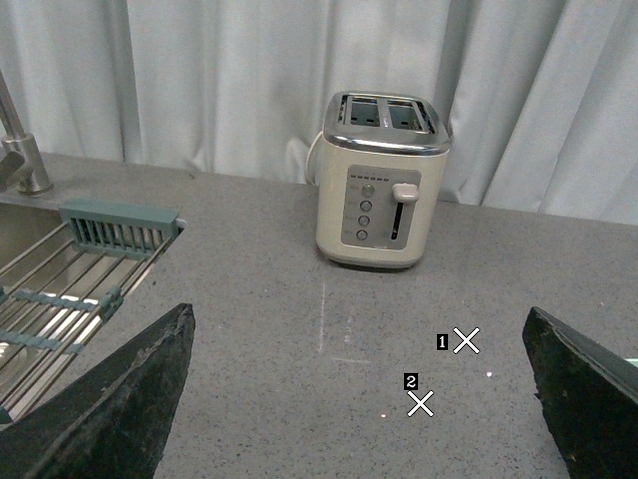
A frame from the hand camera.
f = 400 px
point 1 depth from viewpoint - 44 cm
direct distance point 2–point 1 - 11 cm
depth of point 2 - 37 cm
